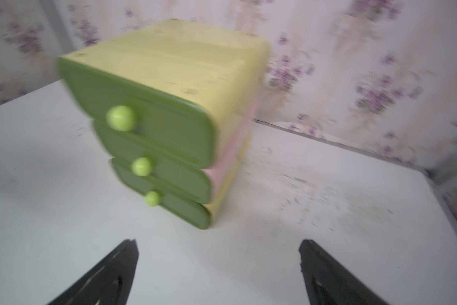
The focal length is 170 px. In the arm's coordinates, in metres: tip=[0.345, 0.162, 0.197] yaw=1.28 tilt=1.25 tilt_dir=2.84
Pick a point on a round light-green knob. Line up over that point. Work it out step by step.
Round light-green knob: pixel (120, 116)
Going straight down, the gripper lands at: (207, 300)
Offset right in the image ~ -0.094 m
Offset up in the image ~ 0.110 m
Image right, in the arm's axes = (cos(yaw), sin(yaw)) = (cos(1.28), sin(1.28)) = (0.287, 0.958)
Image up, in the arm's axes = (-sin(yaw), cos(yaw)) = (-0.958, 0.287)
Move = offset right * image right + offset up * image up = -0.094 * (0.287, 0.958) + 0.110 * (-0.958, 0.287) = (-0.132, -0.058) m
Goal = tip + move = (0.345, 0.162) + (-0.132, -0.058) = (0.213, 0.104) m
Length of the move = sqrt((-0.132)**2 + (-0.058)**2) = 0.144 m
Lined up before the move (within 0.02 m)? 0.144 >= 0.02, so no
